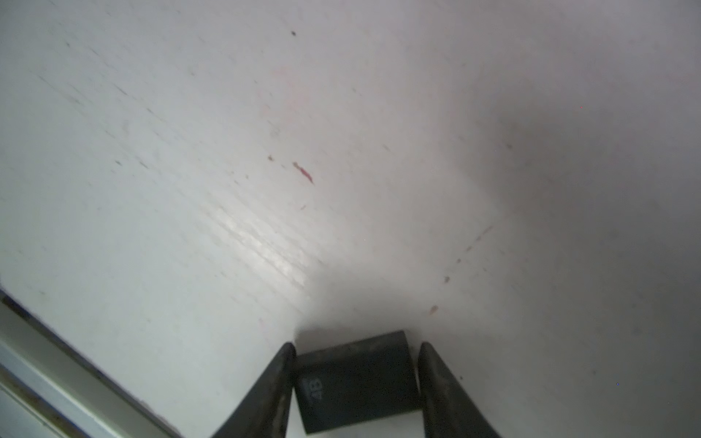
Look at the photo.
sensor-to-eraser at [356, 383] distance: 83 mm
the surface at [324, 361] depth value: 84 mm
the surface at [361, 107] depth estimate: 91 mm
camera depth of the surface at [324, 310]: 98 mm
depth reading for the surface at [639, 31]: 84 mm
